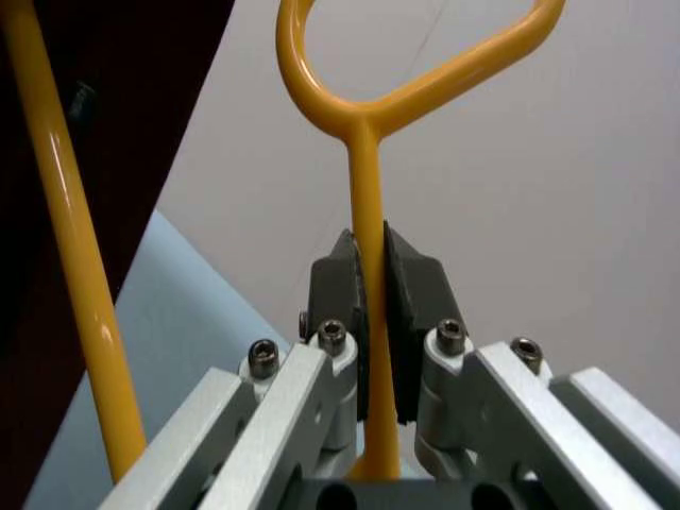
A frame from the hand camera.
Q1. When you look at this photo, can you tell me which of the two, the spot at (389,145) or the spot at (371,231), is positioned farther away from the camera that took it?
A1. The spot at (389,145) is the more distant one.

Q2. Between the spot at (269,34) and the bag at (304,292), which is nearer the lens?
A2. I can't spot any bag.

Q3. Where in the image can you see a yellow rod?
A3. (367,256)

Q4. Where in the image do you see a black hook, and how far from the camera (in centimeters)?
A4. I don't see any black hook in this image.

